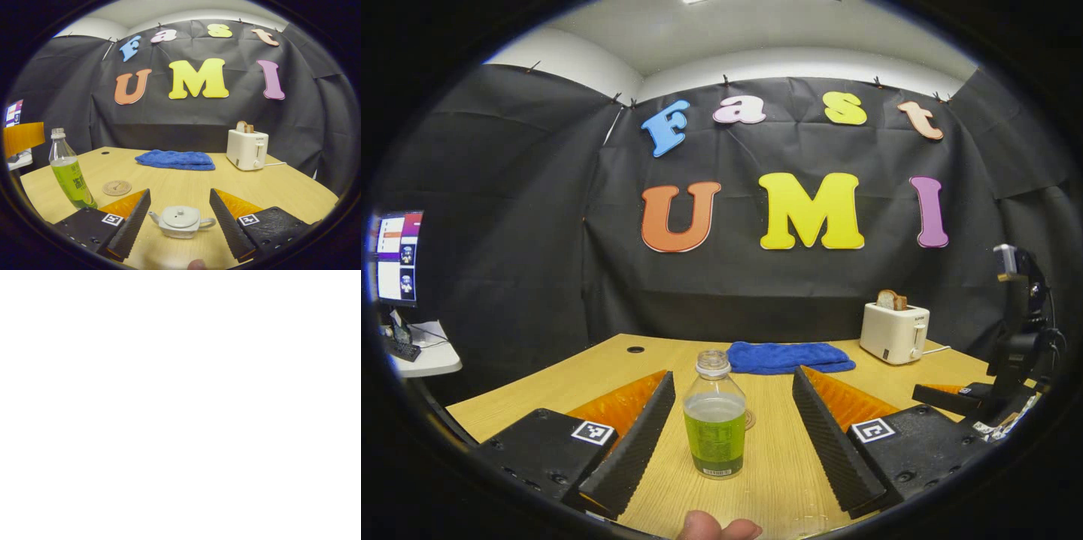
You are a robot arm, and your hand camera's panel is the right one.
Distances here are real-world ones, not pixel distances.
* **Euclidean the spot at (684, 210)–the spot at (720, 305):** 388 mm
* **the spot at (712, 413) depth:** 161 mm
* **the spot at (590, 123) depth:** 820 mm
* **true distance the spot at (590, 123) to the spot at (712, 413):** 1314 mm
